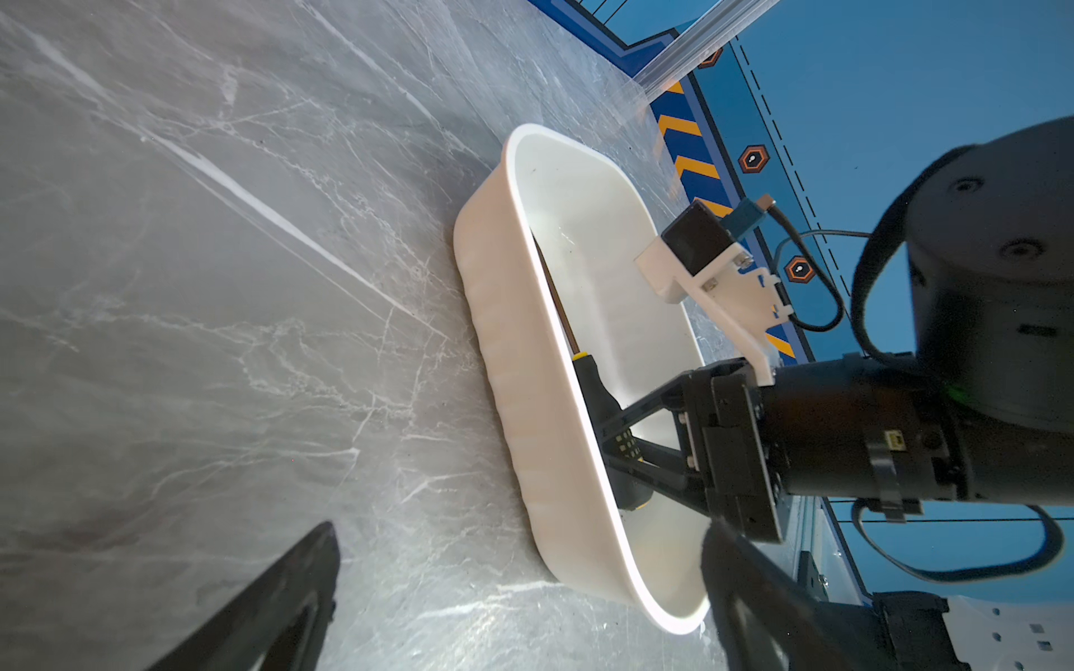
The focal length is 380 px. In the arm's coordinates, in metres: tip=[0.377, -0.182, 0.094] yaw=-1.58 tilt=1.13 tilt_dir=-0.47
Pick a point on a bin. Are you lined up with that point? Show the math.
Bin: at (510, 359)
Spot straight below the gripper: (381, 546)
Gap right in the picture: about 0.040 m
Gap up in the picture: about 0.076 m
Picture right, in the arm's axes = (cos(yaw), sin(yaw)) = (cos(-1.58), sin(-1.58)) = (-0.009, -1.000)
Picture up, in the arm's axes = (-sin(yaw), cos(yaw)) = (1.000, -0.009)
Move = gap right * picture right + gap up * picture up = 0.040 * (-0.009, -1.000) + 0.076 * (1.000, -0.009) = (0.076, -0.041) m
Goal = tip + move = (0.377, -0.182) + (0.076, -0.041) = (0.453, -0.223) m
Length of the move = sqrt(0.076^2 + (-0.041)^2) = 0.086 m
Lined up (within 0.02 m)? 0.086 >= 0.02, so no
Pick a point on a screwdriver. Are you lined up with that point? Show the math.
Screwdriver: at (592, 383)
Spot straight below the gripper: (381, 546)
Gap right in the picture: about 0.124 m
Gap up in the picture: about 0.089 m
Picture right, in the arm's axes = (cos(yaw), sin(yaw)) = (cos(-1.58), sin(-1.58)) = (-0.009, -1.000)
Picture up, in the arm's axes = (-sin(yaw), cos(yaw)) = (1.000, -0.009)
Move = gap right * picture right + gap up * picture up = 0.124 * (-0.009, -1.000) + 0.089 * (1.000, -0.009) = (0.088, -0.125) m
Goal = tip + move = (0.377, -0.182) + (0.088, -0.125) = (0.465, -0.307) m
Length of the move = sqrt(0.088^2 + (-0.125)^2) = 0.153 m
Lined up (within 0.02 m)? 0.153 >= 0.02, so no
